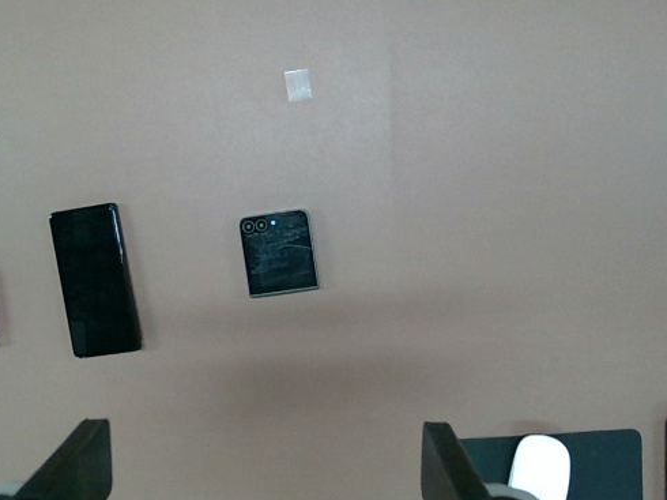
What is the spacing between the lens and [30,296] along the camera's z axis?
0.547 metres

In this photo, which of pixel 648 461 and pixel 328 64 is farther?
pixel 648 461

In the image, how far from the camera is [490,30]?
521 millimetres

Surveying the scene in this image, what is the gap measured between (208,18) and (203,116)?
97 mm

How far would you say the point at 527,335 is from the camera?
0.560 metres

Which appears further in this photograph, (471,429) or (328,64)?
(471,429)

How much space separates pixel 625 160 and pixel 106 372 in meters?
0.581

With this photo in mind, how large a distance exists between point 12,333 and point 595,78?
2.164 feet

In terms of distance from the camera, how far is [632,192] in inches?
21.42

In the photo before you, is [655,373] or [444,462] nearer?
[444,462]

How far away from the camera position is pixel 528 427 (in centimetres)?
57.2

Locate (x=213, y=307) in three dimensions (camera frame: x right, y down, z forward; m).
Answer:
(-0.127, 0.060, 0.551)

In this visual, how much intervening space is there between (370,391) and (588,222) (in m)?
0.282

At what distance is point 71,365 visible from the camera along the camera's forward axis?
55.6 centimetres

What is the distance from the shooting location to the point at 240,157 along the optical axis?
0.532 meters

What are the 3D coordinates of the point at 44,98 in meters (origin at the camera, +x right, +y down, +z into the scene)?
(-0.299, -0.156, 0.521)

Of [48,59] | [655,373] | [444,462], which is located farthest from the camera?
[655,373]

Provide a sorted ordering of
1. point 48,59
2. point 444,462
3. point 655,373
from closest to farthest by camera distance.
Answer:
point 444,462 → point 48,59 → point 655,373

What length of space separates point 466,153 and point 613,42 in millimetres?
177

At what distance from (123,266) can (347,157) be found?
25.9cm

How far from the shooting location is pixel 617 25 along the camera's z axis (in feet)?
1.716

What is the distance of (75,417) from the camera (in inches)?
22.17

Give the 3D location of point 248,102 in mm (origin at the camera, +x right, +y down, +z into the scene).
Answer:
(-86, -149, 525)
